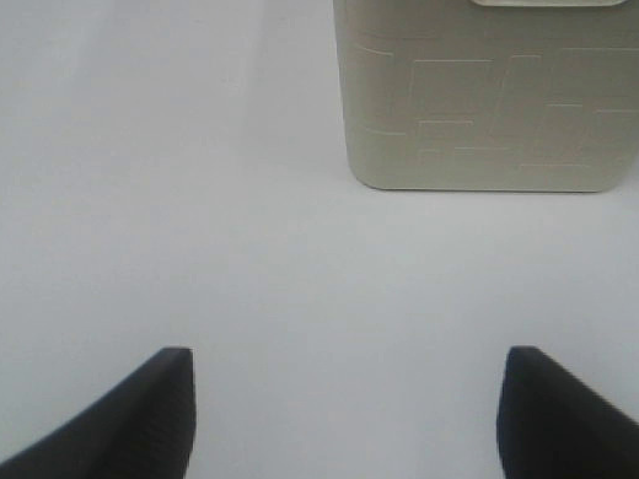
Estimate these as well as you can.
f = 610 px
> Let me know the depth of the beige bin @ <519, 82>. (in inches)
Estimated at 14.6 inches.
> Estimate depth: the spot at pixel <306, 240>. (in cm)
That's 44.8 centimeters.
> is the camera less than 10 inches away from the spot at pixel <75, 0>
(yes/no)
No
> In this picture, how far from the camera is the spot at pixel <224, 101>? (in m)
I'd say 0.542 meters.
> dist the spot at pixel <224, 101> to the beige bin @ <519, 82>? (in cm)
26.9 centimeters
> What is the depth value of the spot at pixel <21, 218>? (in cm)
Around 46.0 centimeters.
